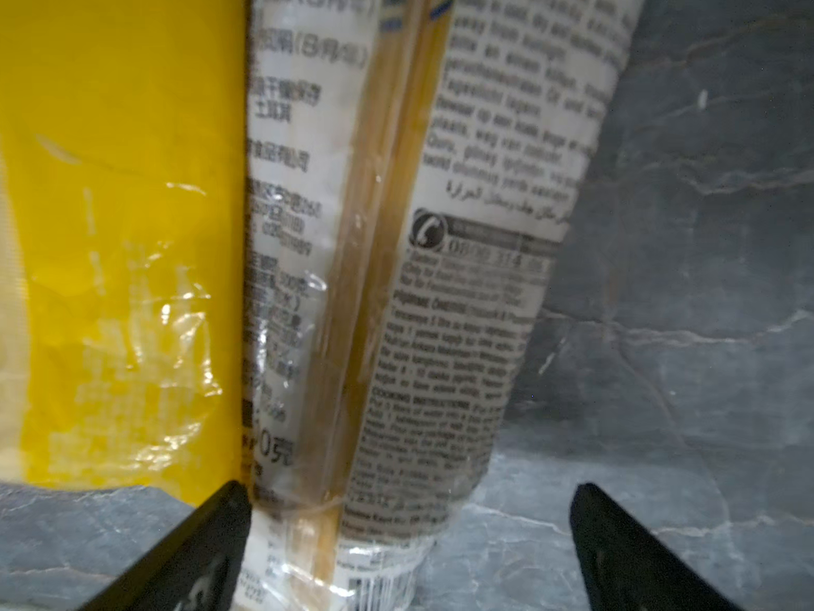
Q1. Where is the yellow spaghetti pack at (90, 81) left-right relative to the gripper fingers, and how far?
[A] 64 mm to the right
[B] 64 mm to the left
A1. B

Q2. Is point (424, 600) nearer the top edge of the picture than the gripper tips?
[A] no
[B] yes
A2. A

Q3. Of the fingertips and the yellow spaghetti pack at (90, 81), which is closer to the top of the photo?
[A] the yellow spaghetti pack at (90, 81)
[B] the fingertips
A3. A

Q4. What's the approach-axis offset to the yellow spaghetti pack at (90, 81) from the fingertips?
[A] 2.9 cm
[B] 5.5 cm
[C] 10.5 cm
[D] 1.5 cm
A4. D

